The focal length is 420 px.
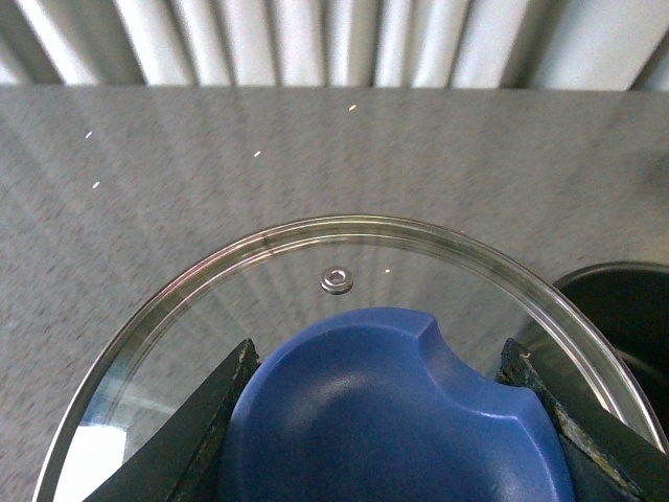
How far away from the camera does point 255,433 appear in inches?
2.89

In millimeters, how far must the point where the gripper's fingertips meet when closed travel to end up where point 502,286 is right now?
71

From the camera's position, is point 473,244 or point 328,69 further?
point 328,69

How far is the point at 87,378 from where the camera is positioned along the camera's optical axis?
5.13 inches

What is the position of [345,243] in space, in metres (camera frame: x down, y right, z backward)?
(-0.005, 0.004, -0.159)

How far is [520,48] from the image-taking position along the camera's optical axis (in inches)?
17.99

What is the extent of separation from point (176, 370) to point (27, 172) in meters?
0.36

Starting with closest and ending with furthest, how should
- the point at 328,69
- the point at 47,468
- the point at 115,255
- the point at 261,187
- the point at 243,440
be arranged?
the point at 243,440, the point at 47,468, the point at 115,255, the point at 261,187, the point at 328,69

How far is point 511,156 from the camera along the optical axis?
408mm

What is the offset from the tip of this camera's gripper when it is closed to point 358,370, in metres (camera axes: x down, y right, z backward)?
(0.001, -0.004, 0.018)

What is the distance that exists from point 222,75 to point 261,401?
456 millimetres

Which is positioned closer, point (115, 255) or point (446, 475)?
point (446, 475)

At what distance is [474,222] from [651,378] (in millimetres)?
163

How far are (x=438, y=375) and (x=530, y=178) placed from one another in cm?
36.2

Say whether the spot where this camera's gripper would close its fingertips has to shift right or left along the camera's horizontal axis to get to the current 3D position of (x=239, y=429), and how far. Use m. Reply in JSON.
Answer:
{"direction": "left", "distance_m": 0.025}

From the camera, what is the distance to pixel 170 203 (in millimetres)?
360

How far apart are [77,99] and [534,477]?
53.0 centimetres

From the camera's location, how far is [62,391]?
261mm

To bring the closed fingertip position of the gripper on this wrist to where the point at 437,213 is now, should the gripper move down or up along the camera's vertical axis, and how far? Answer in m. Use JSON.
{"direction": "up", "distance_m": 0.058}

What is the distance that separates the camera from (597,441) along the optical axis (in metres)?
0.07

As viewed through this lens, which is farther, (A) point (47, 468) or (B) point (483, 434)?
(A) point (47, 468)

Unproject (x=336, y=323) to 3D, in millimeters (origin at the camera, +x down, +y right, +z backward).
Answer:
(13, 0, -82)

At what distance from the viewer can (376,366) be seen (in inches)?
3.29

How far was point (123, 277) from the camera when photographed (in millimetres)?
312

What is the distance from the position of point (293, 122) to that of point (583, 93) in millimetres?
338

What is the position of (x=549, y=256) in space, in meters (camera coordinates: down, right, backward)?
(0.000, 0.173, -0.333)

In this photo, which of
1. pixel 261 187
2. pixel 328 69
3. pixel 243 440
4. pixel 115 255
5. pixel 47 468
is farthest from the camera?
pixel 328 69
